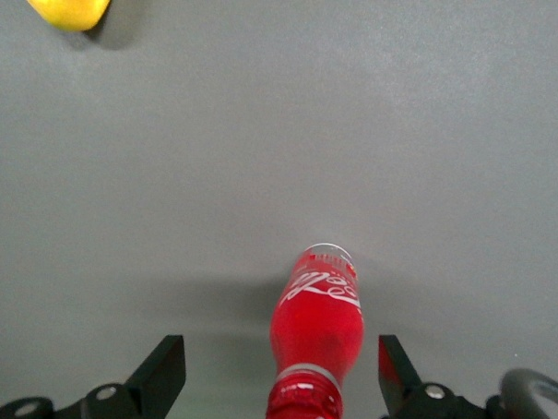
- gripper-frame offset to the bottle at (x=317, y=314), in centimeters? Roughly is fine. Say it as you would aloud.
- right by two centimetres, up by one centimetre, forward by one centimetre
